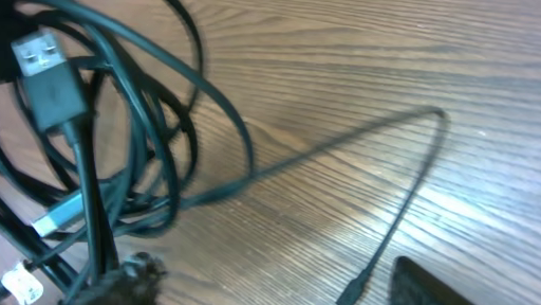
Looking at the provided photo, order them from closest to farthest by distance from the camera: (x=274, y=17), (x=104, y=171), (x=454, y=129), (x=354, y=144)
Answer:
1. (x=454, y=129)
2. (x=354, y=144)
3. (x=274, y=17)
4. (x=104, y=171)

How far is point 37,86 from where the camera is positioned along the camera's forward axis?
11.5cm

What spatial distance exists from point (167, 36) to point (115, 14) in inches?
5.41

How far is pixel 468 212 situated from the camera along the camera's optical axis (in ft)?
0.831

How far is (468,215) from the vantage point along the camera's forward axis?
253 millimetres

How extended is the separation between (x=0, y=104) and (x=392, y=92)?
0.683 m

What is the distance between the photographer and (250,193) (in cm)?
34.5

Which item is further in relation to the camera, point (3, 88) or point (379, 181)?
point (3, 88)

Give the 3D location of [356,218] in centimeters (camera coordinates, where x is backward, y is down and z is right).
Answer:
(-29.1, 5.6, 7.4)

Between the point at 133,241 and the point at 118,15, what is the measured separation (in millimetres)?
347

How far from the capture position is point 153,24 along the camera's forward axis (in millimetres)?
481

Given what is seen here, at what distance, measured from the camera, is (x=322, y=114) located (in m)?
0.328

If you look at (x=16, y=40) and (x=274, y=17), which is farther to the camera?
(x=274, y=17)

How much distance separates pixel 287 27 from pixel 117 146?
0.268 meters

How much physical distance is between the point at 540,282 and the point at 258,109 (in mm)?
273

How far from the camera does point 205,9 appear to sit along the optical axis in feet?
1.446

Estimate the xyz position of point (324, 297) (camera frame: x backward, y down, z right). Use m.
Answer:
(-0.288, 0.121, 0.046)

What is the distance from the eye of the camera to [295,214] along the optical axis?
0.317 meters

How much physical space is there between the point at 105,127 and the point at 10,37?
0.387 meters

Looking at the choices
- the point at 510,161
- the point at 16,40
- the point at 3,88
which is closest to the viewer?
the point at 16,40

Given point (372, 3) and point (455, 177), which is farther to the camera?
point (372, 3)

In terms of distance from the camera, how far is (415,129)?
0.934ft

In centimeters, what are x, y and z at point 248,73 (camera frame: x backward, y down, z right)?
(-38.2, -8.8, -2.4)
